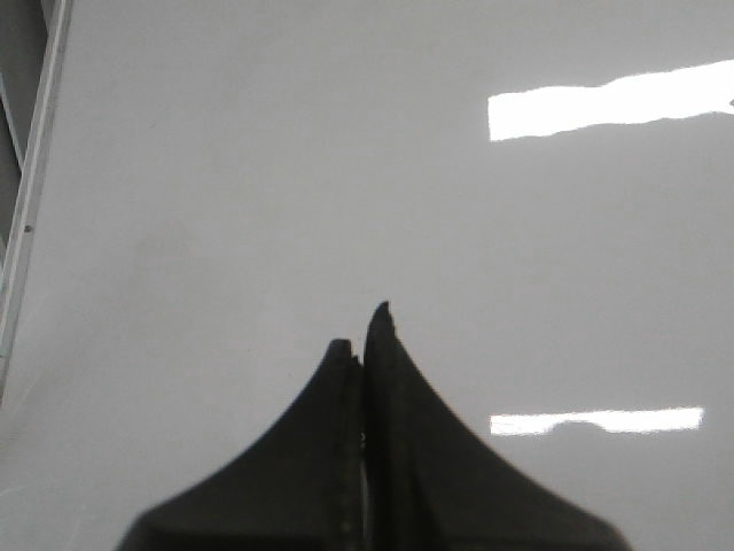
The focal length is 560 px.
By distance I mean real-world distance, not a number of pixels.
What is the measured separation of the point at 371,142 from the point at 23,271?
300mm

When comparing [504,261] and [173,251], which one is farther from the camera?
[173,251]

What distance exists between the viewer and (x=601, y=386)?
14.82 inches

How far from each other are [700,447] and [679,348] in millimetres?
62

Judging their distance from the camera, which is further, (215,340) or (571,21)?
(571,21)

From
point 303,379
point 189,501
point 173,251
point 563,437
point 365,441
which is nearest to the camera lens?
point 189,501

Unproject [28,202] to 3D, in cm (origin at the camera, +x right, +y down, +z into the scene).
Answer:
(-28.6, -4.0, 47.8)

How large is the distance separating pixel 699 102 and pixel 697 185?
0.221 feet

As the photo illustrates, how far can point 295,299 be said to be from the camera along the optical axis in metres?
0.424

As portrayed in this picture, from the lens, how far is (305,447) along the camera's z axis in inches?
3.08

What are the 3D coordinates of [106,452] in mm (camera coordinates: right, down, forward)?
(-186, 144, 403)

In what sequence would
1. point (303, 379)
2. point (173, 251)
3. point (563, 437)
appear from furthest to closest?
point (173, 251) → point (303, 379) → point (563, 437)

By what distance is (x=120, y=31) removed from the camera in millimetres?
523

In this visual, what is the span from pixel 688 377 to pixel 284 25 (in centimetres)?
42.0

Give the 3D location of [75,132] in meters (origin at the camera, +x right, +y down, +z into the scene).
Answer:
(-0.255, -0.102, 0.494)

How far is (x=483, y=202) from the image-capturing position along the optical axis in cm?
42.8

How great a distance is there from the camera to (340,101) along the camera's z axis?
46.9 cm

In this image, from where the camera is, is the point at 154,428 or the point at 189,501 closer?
the point at 189,501

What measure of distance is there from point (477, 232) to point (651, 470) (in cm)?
19.1

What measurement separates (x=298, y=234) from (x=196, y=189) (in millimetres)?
97

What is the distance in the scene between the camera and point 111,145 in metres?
0.485

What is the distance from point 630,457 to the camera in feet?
1.181

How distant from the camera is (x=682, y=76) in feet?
1.427
